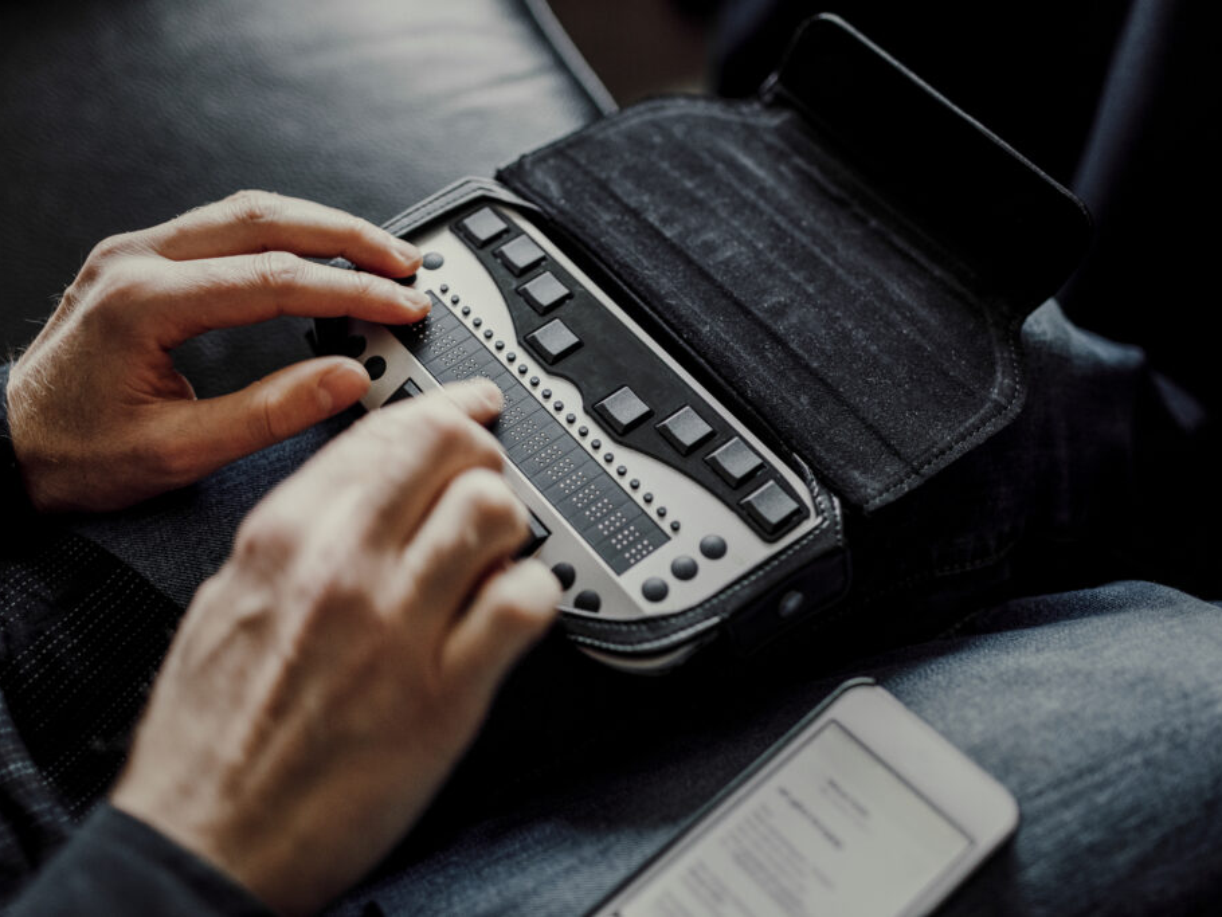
Measure the width of the black leather case from the image. Answer in millimeters. No need to be exact. 223 mm
Could you estimate how far the black leather case is from the camera? Answer in millimeters. No need to be exact. 481 mm
